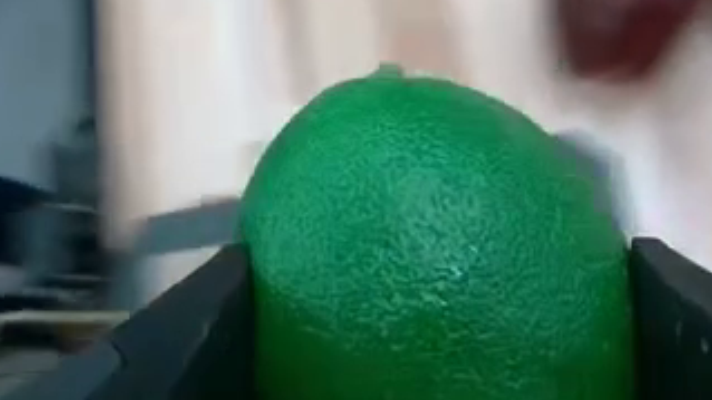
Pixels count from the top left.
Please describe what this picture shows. A green lime with shiny, dimpled skin fills much of the view between two dark gripper fingers, with a blurry background behind it.
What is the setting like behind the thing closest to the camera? The background is a very blurry indoor scene with pale, whitish and wood-toned areas.
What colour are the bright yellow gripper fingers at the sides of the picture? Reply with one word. Black
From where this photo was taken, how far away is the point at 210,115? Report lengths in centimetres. Around 44.5 cm
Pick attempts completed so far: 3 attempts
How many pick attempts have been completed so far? 3 attempts
